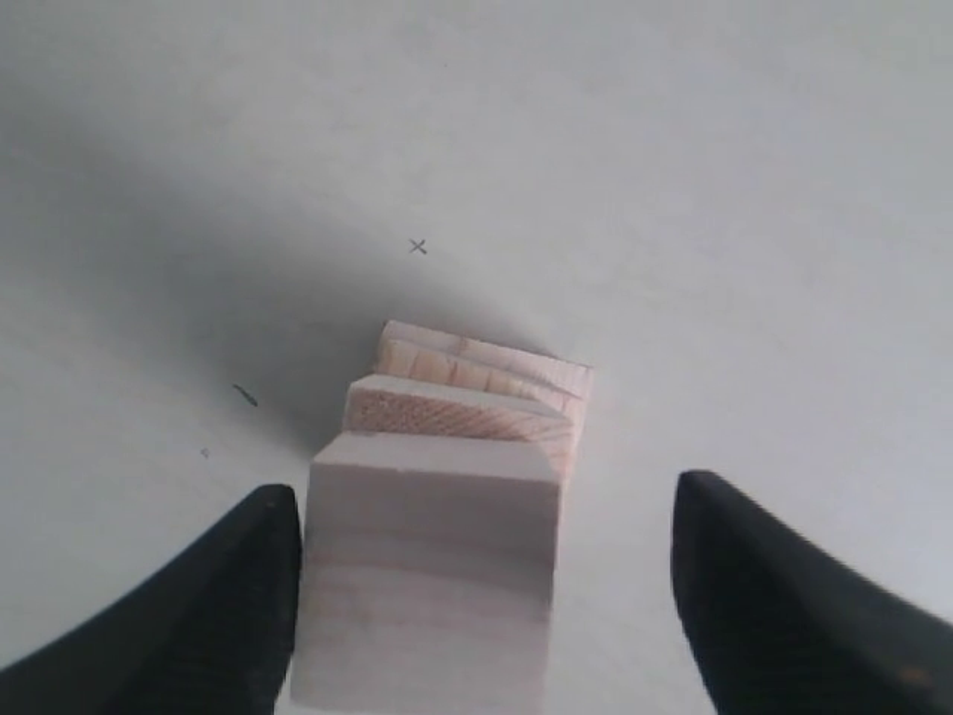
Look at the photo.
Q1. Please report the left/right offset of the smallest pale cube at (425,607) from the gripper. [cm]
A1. 0.9 centimetres left

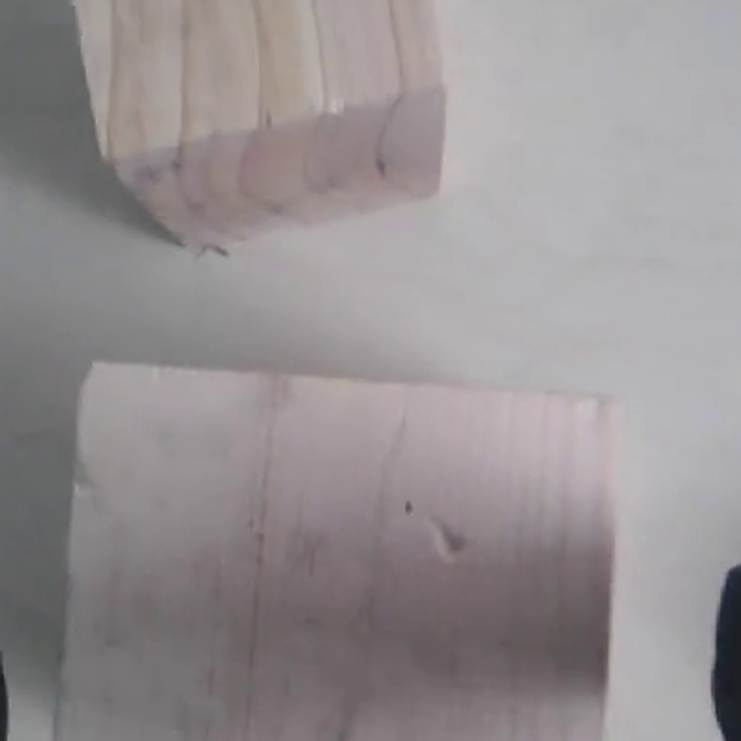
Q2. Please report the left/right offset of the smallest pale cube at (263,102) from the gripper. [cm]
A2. 1.4 centimetres left

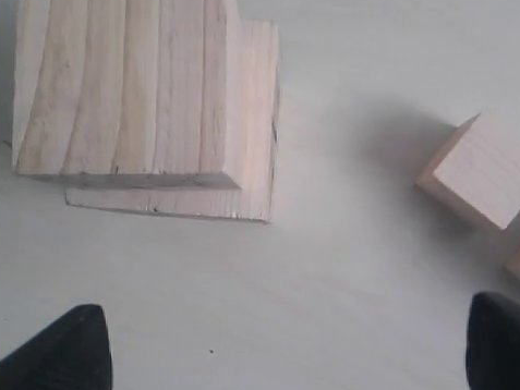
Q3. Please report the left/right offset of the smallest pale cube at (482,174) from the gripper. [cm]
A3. 9.3 centimetres right

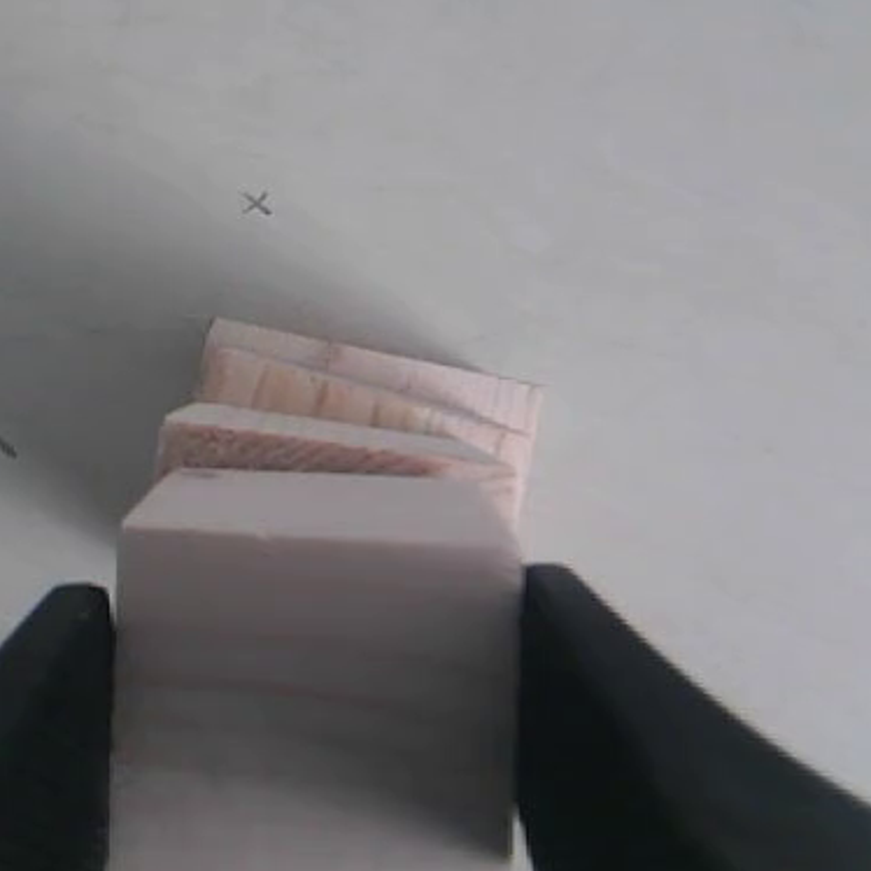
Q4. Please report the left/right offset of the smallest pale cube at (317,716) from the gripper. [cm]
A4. 0.1 centimetres right

